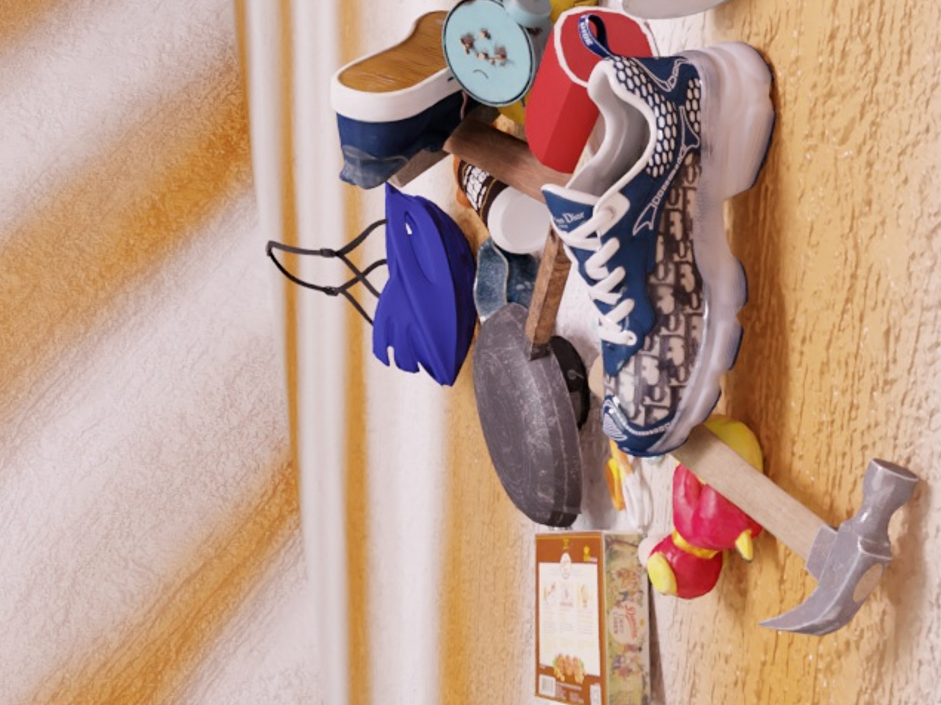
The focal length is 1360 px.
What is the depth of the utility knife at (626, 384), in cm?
109.5
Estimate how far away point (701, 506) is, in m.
0.881
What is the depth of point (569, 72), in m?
0.994
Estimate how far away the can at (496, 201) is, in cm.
125.3
